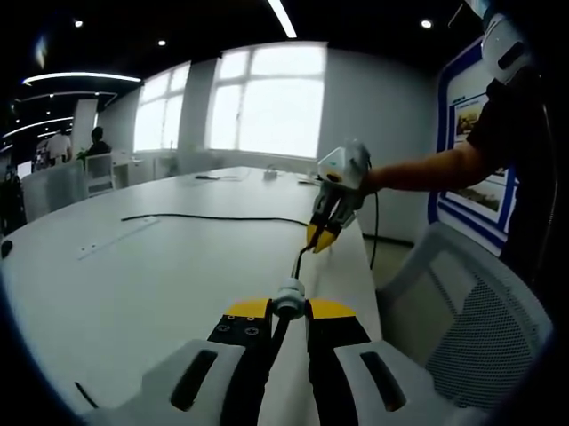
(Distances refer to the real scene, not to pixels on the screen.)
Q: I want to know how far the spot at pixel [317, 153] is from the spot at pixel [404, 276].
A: 7.3 ft.
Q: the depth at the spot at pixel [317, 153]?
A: 7.5 ft.
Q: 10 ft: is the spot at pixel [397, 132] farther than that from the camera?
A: No.
